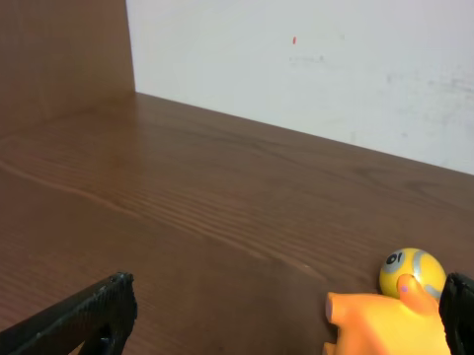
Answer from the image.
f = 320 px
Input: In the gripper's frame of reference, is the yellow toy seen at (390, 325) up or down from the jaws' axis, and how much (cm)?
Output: Target offset 11.0 centimeters down.
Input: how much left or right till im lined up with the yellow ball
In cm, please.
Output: From here, 11.2 centimeters to the right.
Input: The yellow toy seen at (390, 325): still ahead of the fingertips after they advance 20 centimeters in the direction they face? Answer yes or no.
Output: no
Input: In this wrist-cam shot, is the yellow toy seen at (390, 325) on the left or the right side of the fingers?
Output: Right for the yellow toy seen at (390, 325).
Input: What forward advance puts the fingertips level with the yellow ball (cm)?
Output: Something like 15.0 centimeters.
